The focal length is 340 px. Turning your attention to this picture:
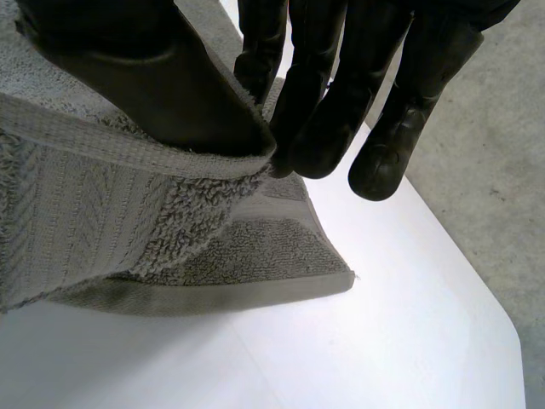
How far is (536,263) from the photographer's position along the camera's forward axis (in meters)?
0.575

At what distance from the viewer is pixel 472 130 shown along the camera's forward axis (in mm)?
580

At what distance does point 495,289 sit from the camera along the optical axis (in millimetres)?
620

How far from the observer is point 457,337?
446mm

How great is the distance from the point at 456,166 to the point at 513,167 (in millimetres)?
85

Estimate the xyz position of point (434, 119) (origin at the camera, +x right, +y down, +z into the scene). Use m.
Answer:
(0.301, -0.149, 0.607)

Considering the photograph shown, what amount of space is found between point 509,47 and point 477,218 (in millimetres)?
287

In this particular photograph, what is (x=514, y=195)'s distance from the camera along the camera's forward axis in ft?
1.864

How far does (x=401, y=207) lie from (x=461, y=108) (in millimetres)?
205

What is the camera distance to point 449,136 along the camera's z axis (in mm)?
601

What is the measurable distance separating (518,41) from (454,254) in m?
0.360

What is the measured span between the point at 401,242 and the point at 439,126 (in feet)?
0.832

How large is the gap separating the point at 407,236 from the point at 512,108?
27.6cm

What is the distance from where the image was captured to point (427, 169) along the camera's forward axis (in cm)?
63.5

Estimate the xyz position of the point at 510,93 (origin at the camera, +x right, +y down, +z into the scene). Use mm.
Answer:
(390, -175, 538)

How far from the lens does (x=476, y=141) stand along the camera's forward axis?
0.580m

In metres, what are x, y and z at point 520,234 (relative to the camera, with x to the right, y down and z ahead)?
(0.436, 0.057, 0.577)

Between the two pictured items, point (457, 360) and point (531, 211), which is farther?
point (531, 211)

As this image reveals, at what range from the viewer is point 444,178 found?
623mm

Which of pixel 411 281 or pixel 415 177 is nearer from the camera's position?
pixel 411 281
